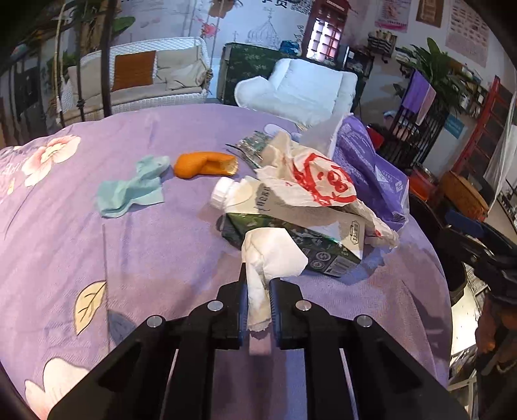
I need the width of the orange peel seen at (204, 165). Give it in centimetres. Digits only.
2.9

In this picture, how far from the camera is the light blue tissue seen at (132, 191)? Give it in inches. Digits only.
7.0

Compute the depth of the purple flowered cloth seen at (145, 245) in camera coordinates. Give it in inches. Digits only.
6.1

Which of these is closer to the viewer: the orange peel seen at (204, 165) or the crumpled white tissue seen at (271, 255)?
crumpled white tissue

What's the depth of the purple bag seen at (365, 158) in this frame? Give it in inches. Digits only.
6.1

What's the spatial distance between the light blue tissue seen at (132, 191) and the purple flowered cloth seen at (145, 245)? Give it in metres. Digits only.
0.066

